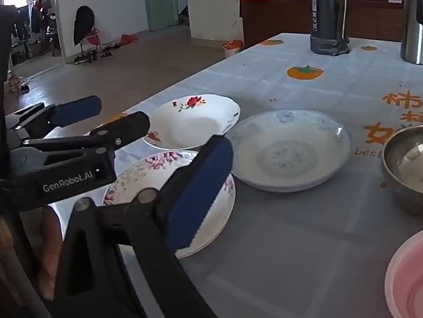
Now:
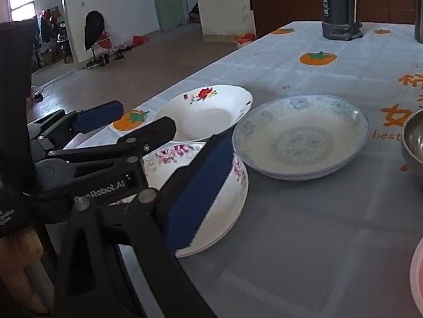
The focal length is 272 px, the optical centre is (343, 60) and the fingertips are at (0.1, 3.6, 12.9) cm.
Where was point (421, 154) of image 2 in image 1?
[400, 172]
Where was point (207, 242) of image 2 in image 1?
[199, 246]
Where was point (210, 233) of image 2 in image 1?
[203, 236]
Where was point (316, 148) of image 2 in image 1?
[301, 161]
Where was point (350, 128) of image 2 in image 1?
[333, 144]
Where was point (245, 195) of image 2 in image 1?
[232, 204]
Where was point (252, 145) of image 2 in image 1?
[240, 156]
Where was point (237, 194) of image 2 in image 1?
[225, 203]
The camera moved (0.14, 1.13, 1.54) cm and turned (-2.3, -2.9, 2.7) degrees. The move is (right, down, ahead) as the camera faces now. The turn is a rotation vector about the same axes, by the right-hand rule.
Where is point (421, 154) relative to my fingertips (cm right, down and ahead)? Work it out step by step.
Same point in image 1: (400, 172)
Lens distortion: too large to triangulate
Depth by eye ≈ 26.9 cm
Right of the camera ≈ 8.3 cm
Down from the camera ≈ 10.0 cm
From the fingertips = (right, down, depth) - fingertips = (8.3, 10.0, 26.9) - (0.1, 3.6, 12.9) = (8.2, 6.4, 14.0) cm
If I closed now, would that point be between the fingertips? no
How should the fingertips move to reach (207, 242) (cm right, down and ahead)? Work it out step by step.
Same point in image 1: (199, 246)
Lens distortion: too large to triangulate
Depth by eye ≈ 16.8 cm
Right of the camera ≈ -11.4 cm
Down from the camera ≈ 15.3 cm
From the fingertips = (right, down, depth) - fingertips = (-11.4, 15.3, 16.8) - (0.1, 3.6, 12.9) = (-11.5, 11.7, 3.9) cm
If I closed now, would that point be between the fingertips? no
